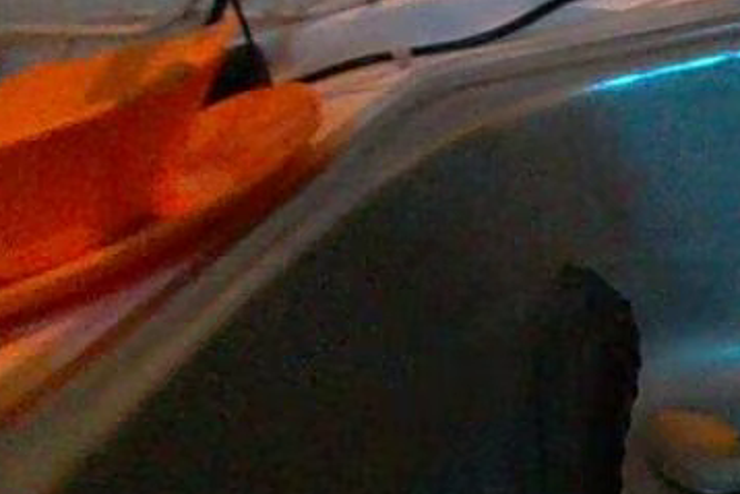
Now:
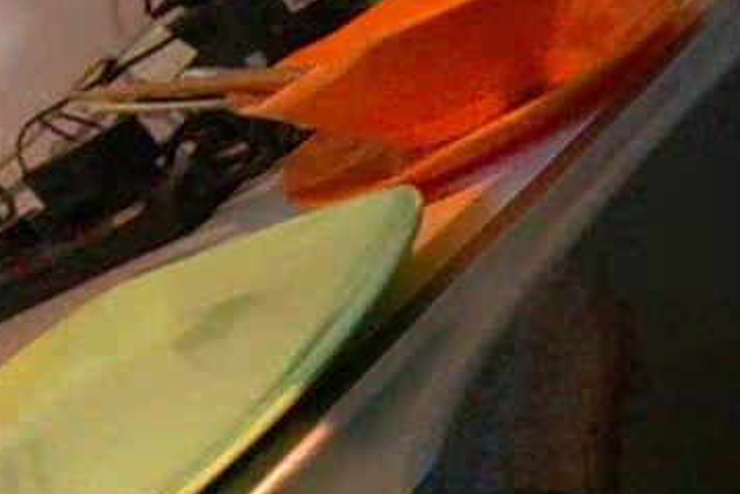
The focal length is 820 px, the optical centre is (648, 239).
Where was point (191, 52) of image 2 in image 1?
out of view
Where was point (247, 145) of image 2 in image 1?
out of view
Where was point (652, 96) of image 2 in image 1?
[258, 239]
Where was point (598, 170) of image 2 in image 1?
[182, 320]
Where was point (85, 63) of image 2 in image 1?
out of view
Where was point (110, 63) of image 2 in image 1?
out of view
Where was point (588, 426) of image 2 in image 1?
on the gripper
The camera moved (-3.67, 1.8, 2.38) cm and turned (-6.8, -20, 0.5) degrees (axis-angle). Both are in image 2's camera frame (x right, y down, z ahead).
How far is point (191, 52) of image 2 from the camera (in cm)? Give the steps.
Same point in image 1: out of view, so can't triangulate
Estimated depth ~ 68.6 cm
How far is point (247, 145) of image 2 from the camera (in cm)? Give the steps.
Same point in image 1: out of view, so can't triangulate
Estimated depth ~ 60.1 cm
